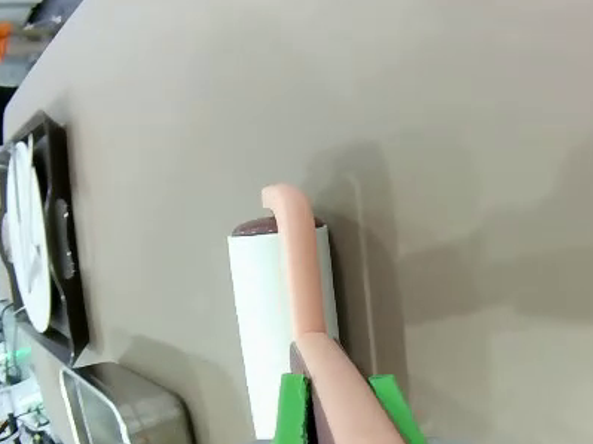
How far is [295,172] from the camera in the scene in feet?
0.843

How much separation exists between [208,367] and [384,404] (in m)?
0.240

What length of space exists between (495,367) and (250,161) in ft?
0.539

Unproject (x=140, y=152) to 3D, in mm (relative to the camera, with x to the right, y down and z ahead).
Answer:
(-118, -54, 393)

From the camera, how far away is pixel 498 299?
0.179 meters

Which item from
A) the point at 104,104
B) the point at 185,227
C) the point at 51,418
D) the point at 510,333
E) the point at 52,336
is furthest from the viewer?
the point at 51,418

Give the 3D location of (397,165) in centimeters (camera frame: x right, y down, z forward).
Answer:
(3.9, -2.3, 20.9)

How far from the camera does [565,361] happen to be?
160 millimetres

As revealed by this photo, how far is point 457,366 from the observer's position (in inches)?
7.70

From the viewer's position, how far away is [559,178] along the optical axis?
15.7cm

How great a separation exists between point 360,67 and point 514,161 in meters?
0.080

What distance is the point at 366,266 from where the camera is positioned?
0.228m

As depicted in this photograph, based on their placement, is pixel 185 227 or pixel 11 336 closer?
pixel 185 227

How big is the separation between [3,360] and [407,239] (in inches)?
109.96

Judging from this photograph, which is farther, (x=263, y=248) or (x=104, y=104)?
(x=104, y=104)

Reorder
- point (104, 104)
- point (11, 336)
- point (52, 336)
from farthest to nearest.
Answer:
point (11, 336) → point (52, 336) → point (104, 104)

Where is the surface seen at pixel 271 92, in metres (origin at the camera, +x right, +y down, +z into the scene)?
(-0.013, -0.065, 0.265)

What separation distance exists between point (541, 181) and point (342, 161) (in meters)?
0.092

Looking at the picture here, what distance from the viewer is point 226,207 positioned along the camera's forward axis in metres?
0.308

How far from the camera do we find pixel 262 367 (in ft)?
0.680

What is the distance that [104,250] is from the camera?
482 mm

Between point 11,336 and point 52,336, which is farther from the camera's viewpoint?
point 11,336

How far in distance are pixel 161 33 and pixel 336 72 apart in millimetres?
179
